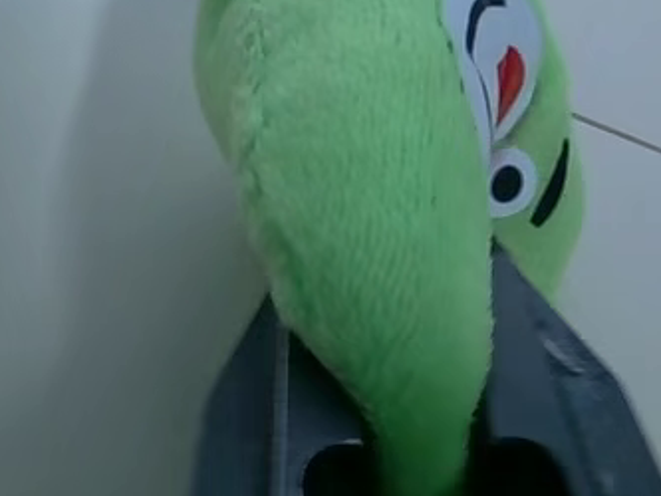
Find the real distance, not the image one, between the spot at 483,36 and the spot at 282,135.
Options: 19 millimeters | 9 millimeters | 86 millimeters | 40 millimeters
40 millimeters
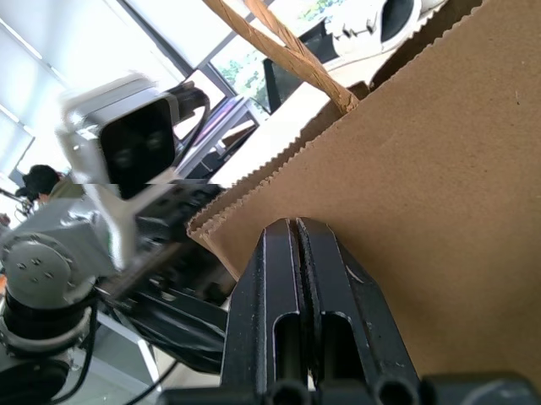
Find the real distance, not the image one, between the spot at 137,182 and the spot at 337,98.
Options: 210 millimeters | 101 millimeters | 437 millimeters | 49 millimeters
101 millimeters
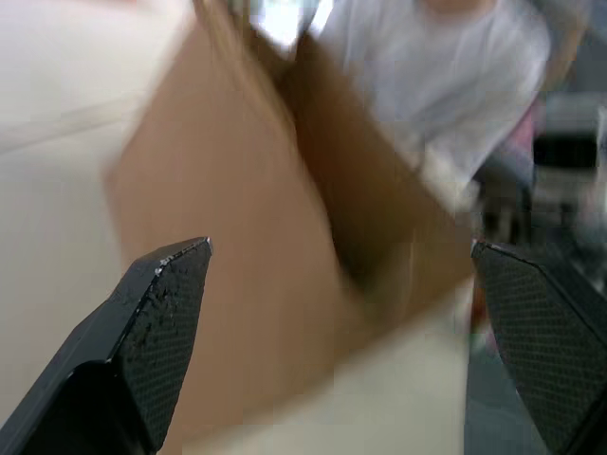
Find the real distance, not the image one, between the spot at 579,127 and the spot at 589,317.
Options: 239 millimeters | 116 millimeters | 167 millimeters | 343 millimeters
239 millimeters
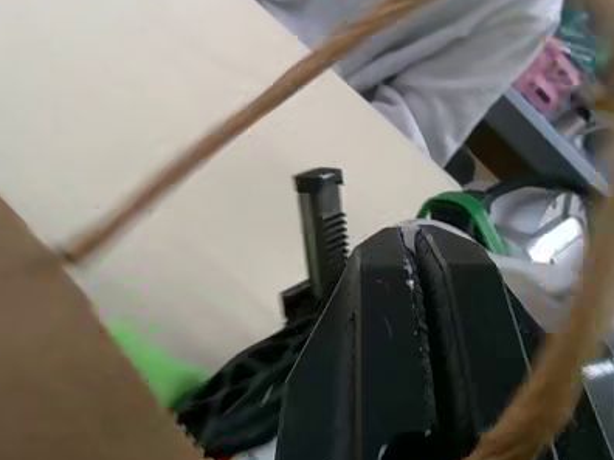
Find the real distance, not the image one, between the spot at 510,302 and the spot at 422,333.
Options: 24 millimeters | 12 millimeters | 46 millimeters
12 millimeters
